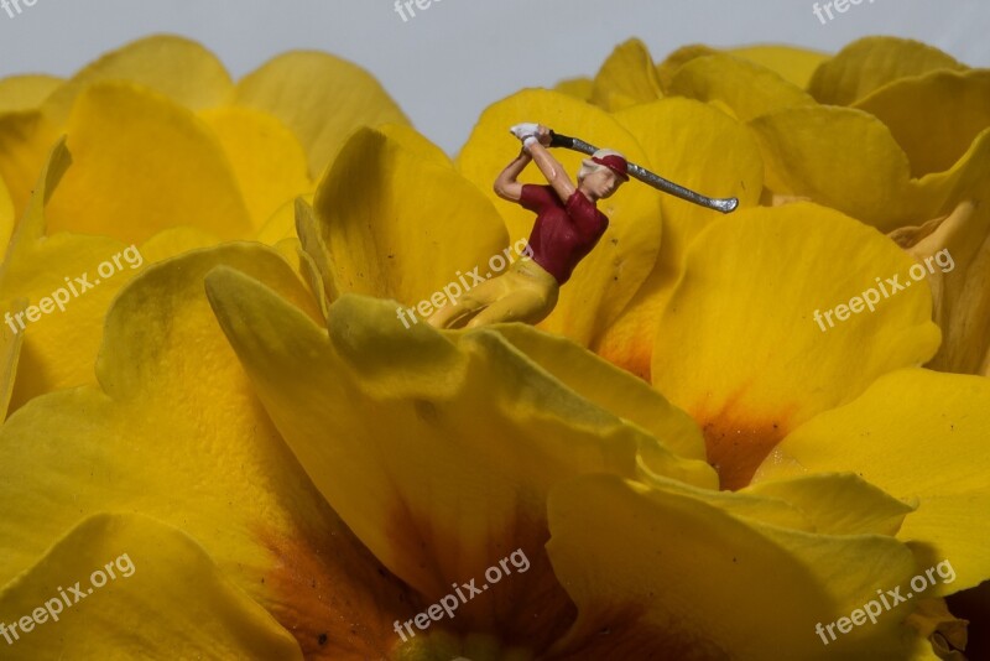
The estimated distance from the overlapping petal @ column 434, row 441 to pixel column 727, row 260 is 2.6 cm.
Looking through the camera, pixel column 781, row 147 is about 13.1 cm away.
In camera coordinates, the golf club shaft @ column 651, row 176 has a depth of 12.1 cm.
